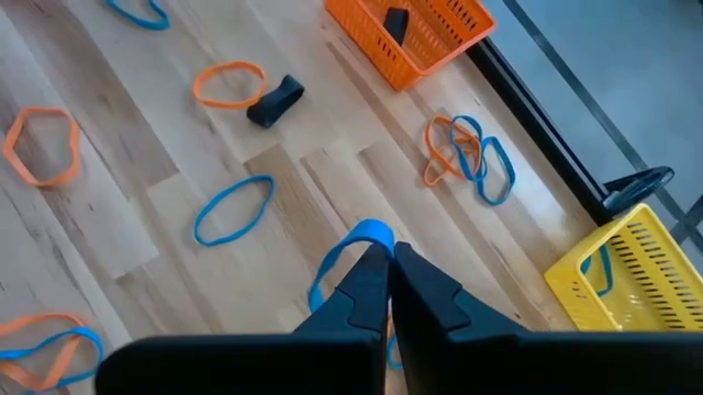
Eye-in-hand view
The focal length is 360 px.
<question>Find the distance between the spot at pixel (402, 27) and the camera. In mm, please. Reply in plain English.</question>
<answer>Seen from the camera, the spot at pixel (402, 27) lies at a depth of 358 millimetres.</answer>
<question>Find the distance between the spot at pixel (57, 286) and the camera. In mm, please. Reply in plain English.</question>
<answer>Seen from the camera, the spot at pixel (57, 286) lies at a depth of 246 millimetres.</answer>
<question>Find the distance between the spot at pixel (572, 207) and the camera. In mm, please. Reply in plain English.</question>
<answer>Seen from the camera, the spot at pixel (572, 207) lies at a depth of 379 millimetres.</answer>
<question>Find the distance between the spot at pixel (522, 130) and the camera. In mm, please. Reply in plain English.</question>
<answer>Seen from the camera, the spot at pixel (522, 130) lies at a depth of 389 millimetres.</answer>
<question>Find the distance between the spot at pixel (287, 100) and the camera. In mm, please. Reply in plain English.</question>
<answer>Seen from the camera, the spot at pixel (287, 100) lies at a depth of 309 millimetres.</answer>
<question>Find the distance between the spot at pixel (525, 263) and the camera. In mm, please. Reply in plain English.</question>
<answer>Seen from the camera, the spot at pixel (525, 263) lies at a depth of 346 millimetres.</answer>
